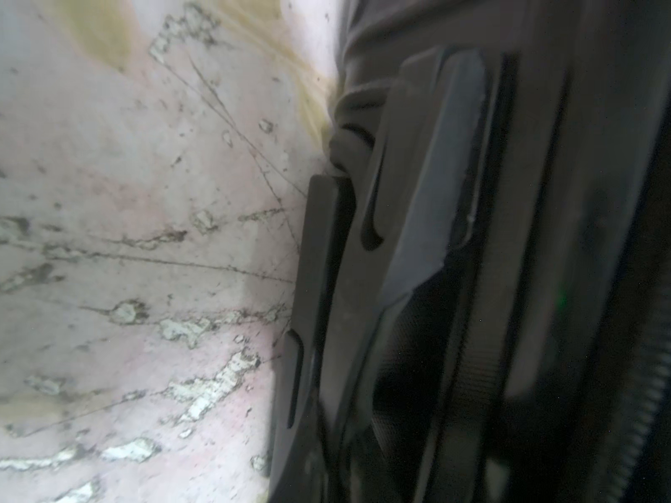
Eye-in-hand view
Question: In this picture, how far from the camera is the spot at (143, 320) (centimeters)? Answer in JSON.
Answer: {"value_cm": 9.6}

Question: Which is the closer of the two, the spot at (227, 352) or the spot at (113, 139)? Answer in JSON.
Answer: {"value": "spot at (113, 139)"}

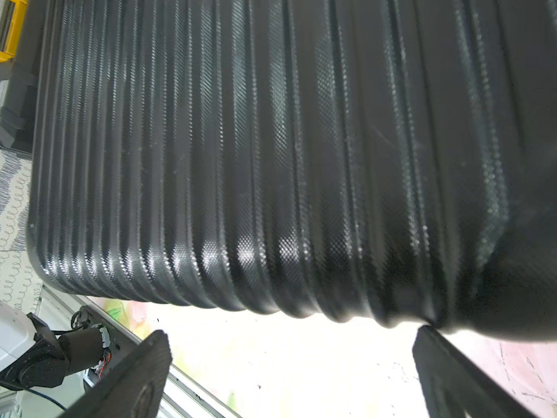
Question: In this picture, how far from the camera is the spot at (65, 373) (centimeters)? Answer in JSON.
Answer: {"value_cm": 43.1}

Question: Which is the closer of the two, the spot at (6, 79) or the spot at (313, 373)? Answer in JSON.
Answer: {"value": "spot at (313, 373)"}

